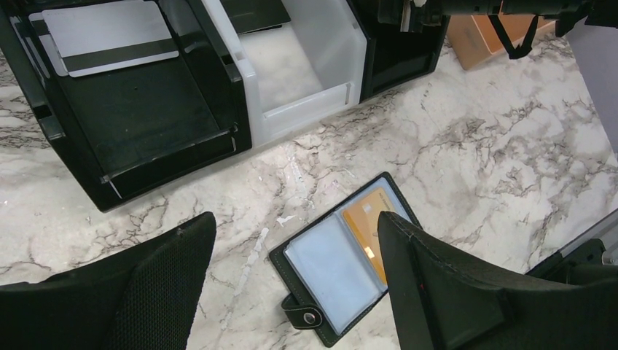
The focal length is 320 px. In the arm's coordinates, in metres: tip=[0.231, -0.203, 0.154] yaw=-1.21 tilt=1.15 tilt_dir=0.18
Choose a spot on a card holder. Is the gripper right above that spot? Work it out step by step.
Card holder: pixel (305, 313)
Where the gripper would land: (240, 235)
Error right in the picture: about 0.049 m
Error up in the picture: about -0.063 m
Picture right, in the arm's axes = (cos(yaw), sin(yaw)) = (cos(-1.21), sin(-1.21)) = (0.353, -0.936)
Picture up, in the arm's axes = (-sin(yaw), cos(yaw)) = (0.936, 0.353)
Move = error right * picture right + error up * picture up = 0.049 * (0.353, -0.936) + (-0.063) * (0.936, 0.353) = (-0.042, -0.068) m
Target = tip + move = (0.231, -0.203) + (-0.042, -0.068) = (0.189, -0.271) m
Length of the move = sqrt((-0.042)^2 + (-0.068)^2) = 0.080 m
Lined up (within 0.02 m)? 0.080 >= 0.02, so no
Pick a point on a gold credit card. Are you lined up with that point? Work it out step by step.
Gold credit card: pixel (361, 215)
Where the gripper would land: (240, 235)
Error right in the picture: about 0.119 m
Error up in the picture: about 0.021 m
Picture right, in the arm's axes = (cos(yaw), sin(yaw)) = (cos(-1.21), sin(-1.21)) = (0.353, -0.936)
Picture up, in the arm's axes = (-sin(yaw), cos(yaw)) = (0.936, 0.353)
Move = error right * picture right + error up * picture up = 0.119 * (0.353, -0.936) + 0.021 * (0.936, 0.353) = (0.062, -0.104) m
Target = tip + move = (0.231, -0.203) + (0.062, -0.104) = (0.293, -0.307) m
Length of the move = sqrt(0.062^2 + (-0.104)^2) = 0.121 m
Lined up (within 0.02 m)? 0.121 >= 0.02, so no
